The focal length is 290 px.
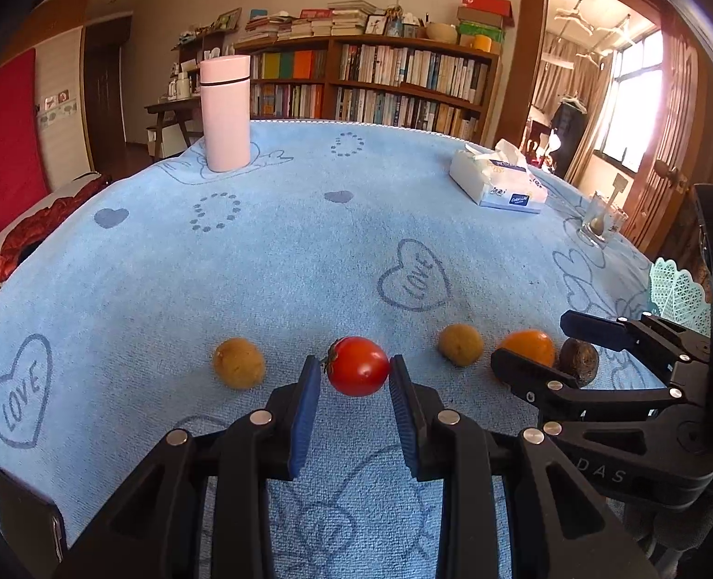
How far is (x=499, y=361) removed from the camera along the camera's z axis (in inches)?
5.38

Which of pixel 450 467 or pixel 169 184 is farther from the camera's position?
pixel 169 184

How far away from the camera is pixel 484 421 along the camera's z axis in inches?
5.48

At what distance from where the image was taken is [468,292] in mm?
213

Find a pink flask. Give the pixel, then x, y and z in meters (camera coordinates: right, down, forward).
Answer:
(225, 110), at (-0.159, -0.218, 0.270)

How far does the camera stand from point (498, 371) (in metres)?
0.138

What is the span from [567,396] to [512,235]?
24.0cm

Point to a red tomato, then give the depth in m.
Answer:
(357, 365), 0.109 m

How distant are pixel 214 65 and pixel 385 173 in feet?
0.852

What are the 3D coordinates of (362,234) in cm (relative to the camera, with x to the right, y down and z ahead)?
(0.6, -4.8, 24.4)

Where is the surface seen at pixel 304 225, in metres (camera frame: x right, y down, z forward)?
(-0.045, -0.055, 0.240)

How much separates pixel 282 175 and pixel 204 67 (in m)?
0.178

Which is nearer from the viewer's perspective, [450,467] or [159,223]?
[450,467]

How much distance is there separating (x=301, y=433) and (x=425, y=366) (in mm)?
101

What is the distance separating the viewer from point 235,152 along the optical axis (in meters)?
0.322

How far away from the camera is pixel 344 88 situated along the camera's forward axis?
1232 mm

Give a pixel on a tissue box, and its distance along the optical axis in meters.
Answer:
(501, 184), 0.306 meters

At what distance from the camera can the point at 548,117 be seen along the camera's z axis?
3.194 metres

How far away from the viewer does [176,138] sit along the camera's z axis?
218.9 cm

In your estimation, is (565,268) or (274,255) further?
(565,268)

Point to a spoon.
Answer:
(600, 221)
